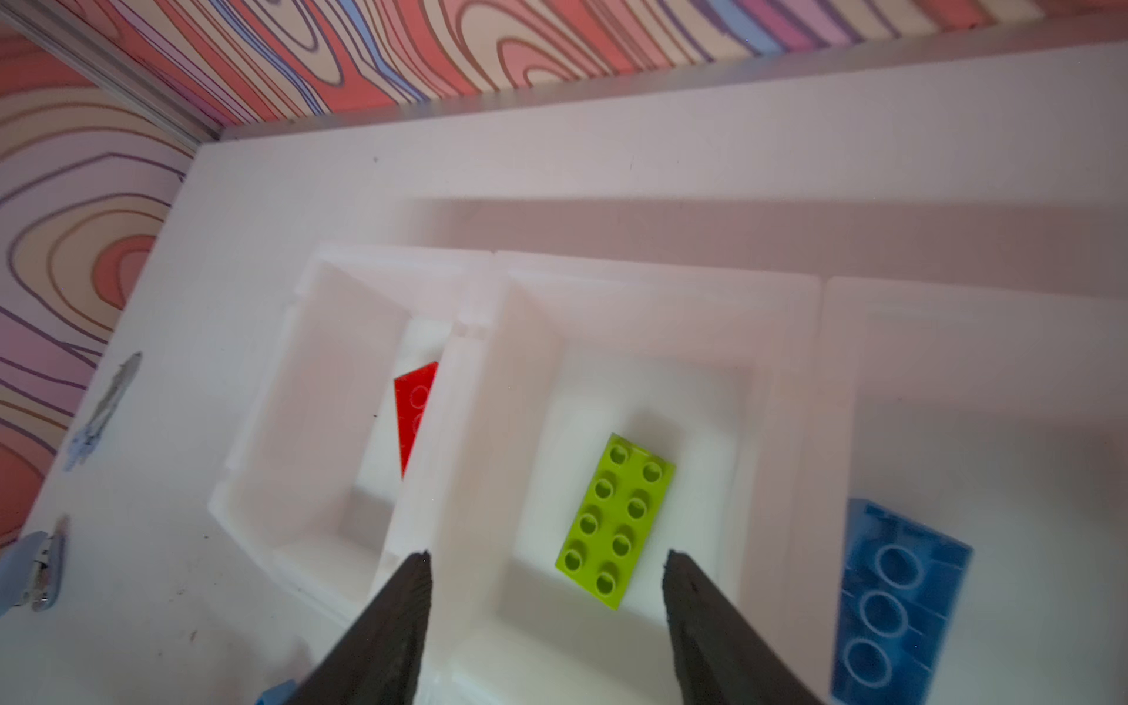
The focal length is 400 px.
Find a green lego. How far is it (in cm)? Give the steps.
Location: (620, 505)
Endpoints: (579, 507), (647, 536)
Span in pixels = sqrt((647 - 579)^2 + (536 - 507)^2) = 74 px
Physical span ≈ 3.1 cm
Distance = focal length * physical span / span in pixels = 400 * 3.1 / 74 = 16.8 cm
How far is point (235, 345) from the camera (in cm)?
35.5
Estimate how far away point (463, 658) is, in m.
0.167
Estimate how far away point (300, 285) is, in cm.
21.9
